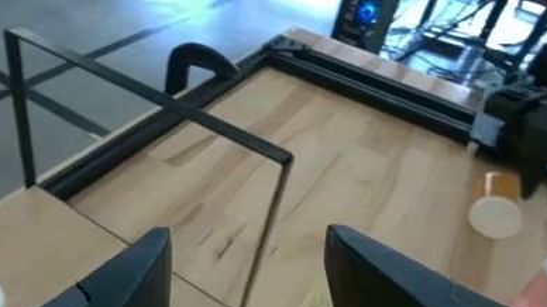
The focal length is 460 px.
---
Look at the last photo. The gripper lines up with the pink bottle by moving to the right.
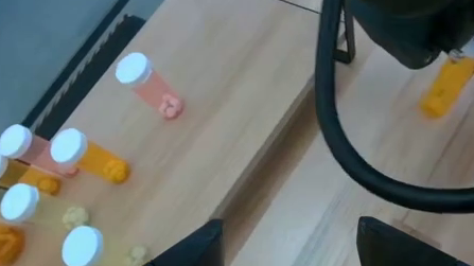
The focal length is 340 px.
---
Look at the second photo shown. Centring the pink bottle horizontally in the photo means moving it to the right.
